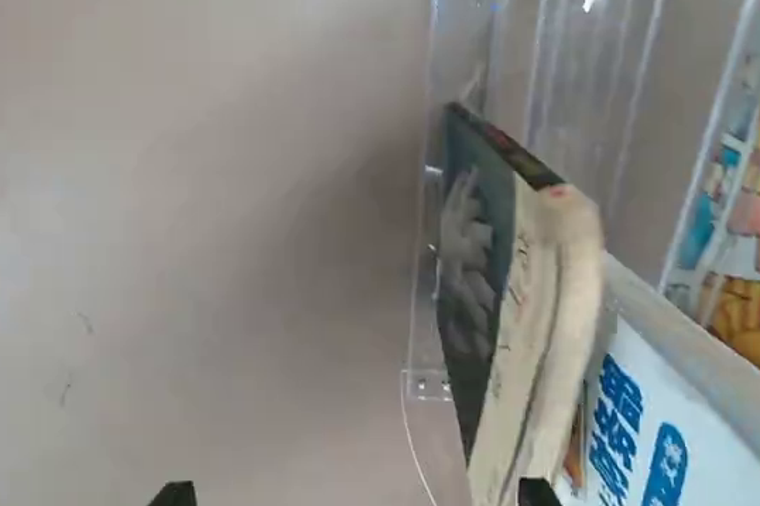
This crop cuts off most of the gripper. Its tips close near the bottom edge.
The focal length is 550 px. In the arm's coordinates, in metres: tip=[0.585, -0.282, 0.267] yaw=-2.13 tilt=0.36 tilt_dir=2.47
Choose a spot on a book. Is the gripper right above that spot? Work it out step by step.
Book: pixel (495, 318)
Going straight down, the gripper lands at: (397, 200)
Gap right in the picture ≈ 0.051 m
Gap up in the picture ≈ -0.007 m
Picture right, in the arm's axes = (cos(yaw), sin(yaw)) = (cos(-2.13), sin(-2.13)) = (-0.531, -0.848)
Picture up, in the arm's axes = (-sin(yaw), cos(yaw)) = (0.848, -0.531)
Move = gap right × picture right + gap up × picture up = 0.051 × (-0.531, -0.848) + (-0.007) × (0.848, -0.531) = (-0.033, -0.040) m
New position = tip + move = (0.585, -0.282) + (-0.033, -0.040) = (0.552, -0.322) m
Length of the move = √((-0.033)² + (-0.040)²) = 0.052 m
Lined up (within 0.02 m)? 0.052 ≥ 0.02, so no
